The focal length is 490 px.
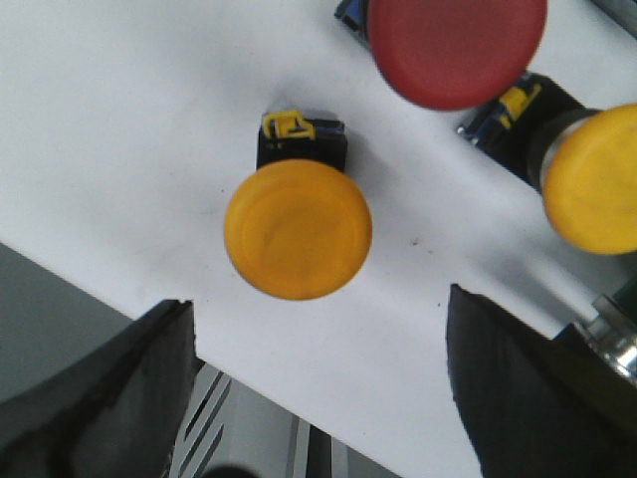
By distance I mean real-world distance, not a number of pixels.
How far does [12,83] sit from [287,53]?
10.0 cm

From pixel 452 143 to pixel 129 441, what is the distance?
0.154m

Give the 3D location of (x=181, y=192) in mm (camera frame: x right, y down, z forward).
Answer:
(-55, -10, 196)

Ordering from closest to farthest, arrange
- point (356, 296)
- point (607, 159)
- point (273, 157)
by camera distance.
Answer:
point (607, 159), point (273, 157), point (356, 296)

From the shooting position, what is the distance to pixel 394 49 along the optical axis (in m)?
0.106

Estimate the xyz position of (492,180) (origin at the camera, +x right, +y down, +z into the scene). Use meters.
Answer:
(0.070, -0.015, 0.198)

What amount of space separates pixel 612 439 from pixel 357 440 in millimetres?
206

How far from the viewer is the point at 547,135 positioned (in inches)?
5.40

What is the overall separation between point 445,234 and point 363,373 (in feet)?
0.259

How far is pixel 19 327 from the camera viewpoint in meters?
1.085

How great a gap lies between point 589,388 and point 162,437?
0.250 feet

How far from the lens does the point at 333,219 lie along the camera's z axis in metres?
0.121

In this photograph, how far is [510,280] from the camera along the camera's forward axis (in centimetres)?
21.6

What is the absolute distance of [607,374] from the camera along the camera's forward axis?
0.264ft

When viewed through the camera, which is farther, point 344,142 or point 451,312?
point 344,142

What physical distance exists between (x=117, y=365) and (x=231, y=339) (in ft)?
0.478

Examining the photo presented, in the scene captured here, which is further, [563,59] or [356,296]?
[356,296]

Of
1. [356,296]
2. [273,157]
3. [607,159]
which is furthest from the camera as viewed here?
[356,296]

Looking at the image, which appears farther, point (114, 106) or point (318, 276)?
point (114, 106)

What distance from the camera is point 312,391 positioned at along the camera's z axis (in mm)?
236

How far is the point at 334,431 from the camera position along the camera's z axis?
0.246m

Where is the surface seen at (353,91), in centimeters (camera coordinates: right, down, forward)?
(1.3, -4.7, 18.3)

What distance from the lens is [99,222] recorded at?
7.87 inches
